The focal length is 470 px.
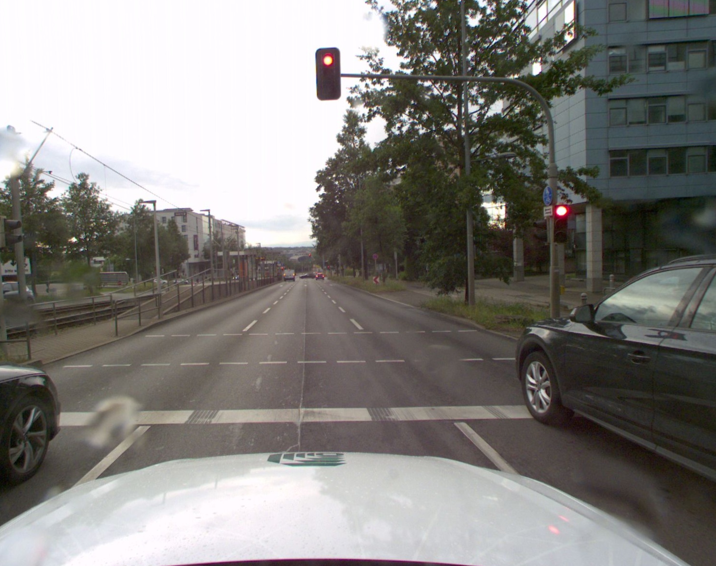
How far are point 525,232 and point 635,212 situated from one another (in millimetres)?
27682

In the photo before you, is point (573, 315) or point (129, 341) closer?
point (573, 315)

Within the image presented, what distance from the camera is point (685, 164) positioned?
119 ft

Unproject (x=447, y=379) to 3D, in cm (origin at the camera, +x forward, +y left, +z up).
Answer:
(704, -124, -138)

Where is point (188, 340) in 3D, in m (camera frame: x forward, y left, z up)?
(10.98, 4.19, -1.40)

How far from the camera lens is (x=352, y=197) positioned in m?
45.1

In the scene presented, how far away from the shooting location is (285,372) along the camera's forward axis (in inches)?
288

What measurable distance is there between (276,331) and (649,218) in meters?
34.8

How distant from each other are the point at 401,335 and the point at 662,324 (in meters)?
8.37

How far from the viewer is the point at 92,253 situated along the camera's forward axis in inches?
1902

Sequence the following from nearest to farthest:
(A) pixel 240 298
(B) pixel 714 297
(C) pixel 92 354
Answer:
1. (B) pixel 714 297
2. (C) pixel 92 354
3. (A) pixel 240 298

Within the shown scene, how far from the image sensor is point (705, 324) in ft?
11.6

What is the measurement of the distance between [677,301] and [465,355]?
18.8 feet

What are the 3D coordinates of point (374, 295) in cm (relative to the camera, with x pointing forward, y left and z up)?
(3144, -83, -87)

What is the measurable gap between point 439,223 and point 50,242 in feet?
123

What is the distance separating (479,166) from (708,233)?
87.7 feet

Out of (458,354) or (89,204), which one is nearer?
(458,354)

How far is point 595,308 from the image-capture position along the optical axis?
4336 millimetres

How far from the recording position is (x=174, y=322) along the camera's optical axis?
49.5ft

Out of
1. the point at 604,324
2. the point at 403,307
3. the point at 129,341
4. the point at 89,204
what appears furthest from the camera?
the point at 89,204

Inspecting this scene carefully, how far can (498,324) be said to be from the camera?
1331cm

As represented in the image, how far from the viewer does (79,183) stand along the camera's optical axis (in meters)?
50.4

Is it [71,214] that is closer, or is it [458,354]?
[458,354]
